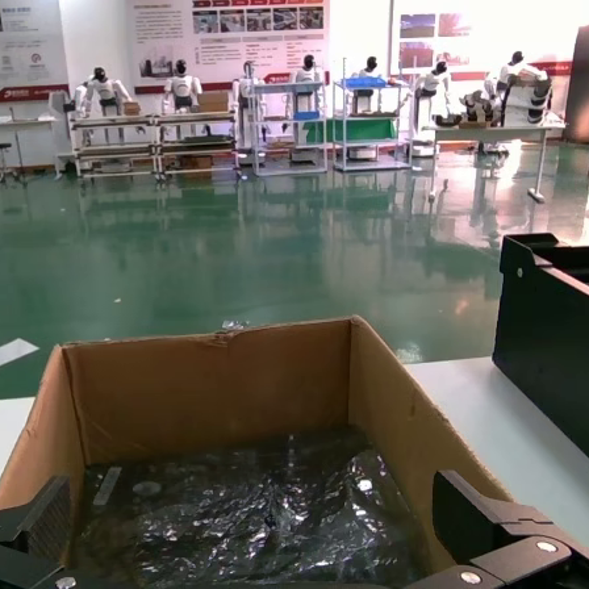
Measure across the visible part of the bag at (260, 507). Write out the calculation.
Actual size ~ 23.7 cm
Opposite edges: (84, 510), (403, 505)
Size in the image = sqrt((403 - 84)**2 + (510 - 505)**2) = 319 px
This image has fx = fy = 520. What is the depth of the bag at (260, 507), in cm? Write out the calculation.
Depth = focal length * actual size / size in the image = 520 * 23.7 / 319 = 38.6 cm
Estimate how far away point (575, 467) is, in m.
0.466
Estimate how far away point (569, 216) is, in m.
4.078
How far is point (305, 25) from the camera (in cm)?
649.0
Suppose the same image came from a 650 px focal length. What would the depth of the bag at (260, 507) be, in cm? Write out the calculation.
Depth = focal length * actual size / size in the image = 650 * 23.7 / 319 = 48.3 cm
